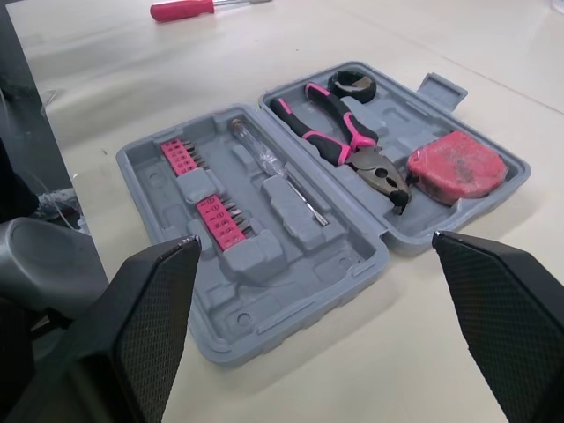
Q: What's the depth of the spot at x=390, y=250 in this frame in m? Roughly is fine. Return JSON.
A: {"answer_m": 0.22}
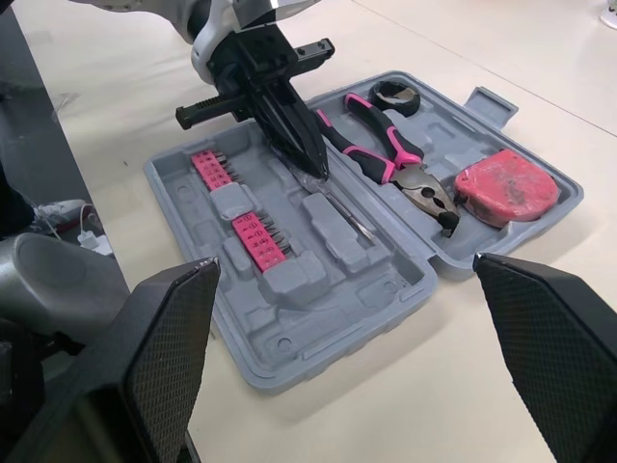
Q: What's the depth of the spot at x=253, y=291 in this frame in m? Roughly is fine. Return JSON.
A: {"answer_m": 0.22}
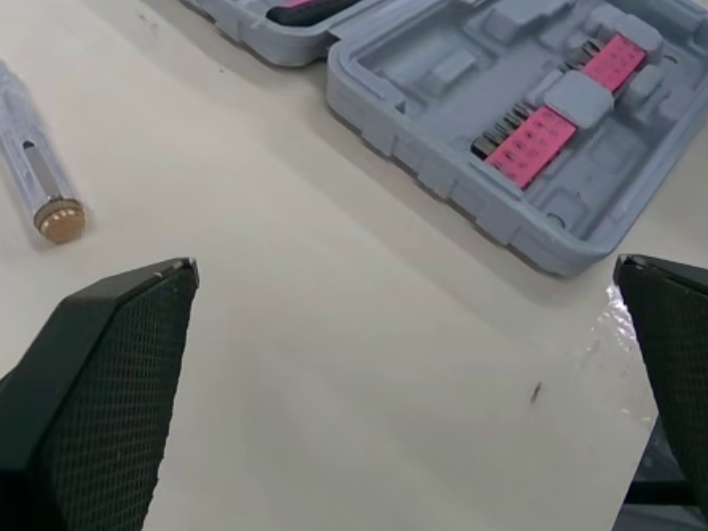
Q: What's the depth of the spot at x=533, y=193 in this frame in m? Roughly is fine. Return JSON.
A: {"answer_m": 0.21}
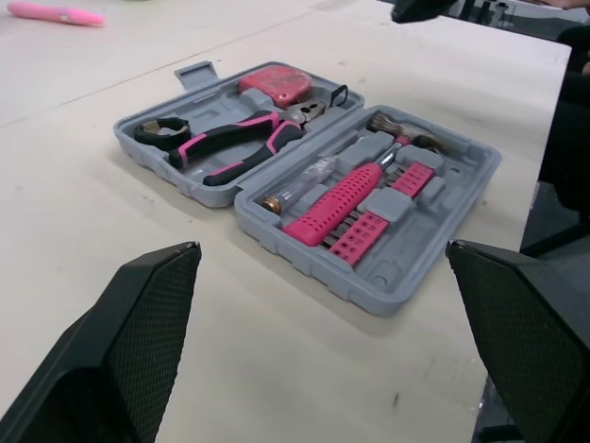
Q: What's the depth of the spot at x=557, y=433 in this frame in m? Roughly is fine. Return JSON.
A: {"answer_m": 0.06}
